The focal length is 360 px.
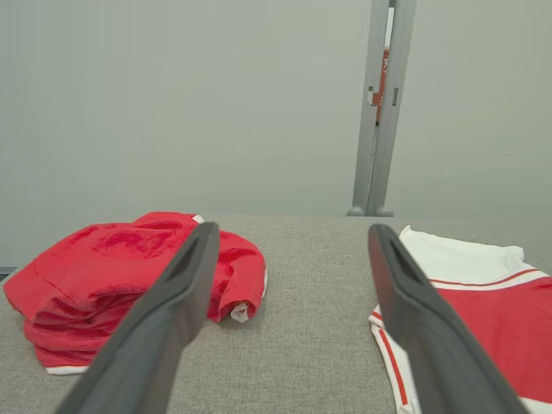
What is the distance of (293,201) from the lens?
81.7 cm

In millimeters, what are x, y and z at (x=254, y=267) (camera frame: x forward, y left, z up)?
(310, 18, -52)

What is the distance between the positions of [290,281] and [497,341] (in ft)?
0.581

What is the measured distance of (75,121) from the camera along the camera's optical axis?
745mm

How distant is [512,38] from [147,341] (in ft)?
2.747

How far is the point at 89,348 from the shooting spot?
0.837 feet

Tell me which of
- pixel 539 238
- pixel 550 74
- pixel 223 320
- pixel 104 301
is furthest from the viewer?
pixel 550 74

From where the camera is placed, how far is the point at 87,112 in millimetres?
737

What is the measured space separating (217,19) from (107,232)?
0.495 metres

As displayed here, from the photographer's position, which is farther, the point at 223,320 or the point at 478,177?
the point at 478,177

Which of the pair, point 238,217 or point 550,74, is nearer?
point 238,217

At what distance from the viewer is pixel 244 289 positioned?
0.916 feet

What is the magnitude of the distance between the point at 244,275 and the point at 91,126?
619mm

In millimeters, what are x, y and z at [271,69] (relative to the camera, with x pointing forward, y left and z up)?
(703, 8, 266)

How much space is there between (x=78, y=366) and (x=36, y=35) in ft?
2.243

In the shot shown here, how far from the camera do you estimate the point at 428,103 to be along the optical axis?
2.368 ft

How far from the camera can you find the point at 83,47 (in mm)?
688

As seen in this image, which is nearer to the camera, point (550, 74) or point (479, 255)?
point (479, 255)

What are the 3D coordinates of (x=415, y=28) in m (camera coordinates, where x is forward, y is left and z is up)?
(0.668, -0.259, 0.333)

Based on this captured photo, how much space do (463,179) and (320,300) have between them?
613 mm

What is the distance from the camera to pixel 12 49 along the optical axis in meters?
0.688

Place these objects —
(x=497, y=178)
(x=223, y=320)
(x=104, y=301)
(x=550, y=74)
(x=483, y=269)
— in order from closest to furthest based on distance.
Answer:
(x=104, y=301), (x=223, y=320), (x=483, y=269), (x=550, y=74), (x=497, y=178)

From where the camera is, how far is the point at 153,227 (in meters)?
0.361
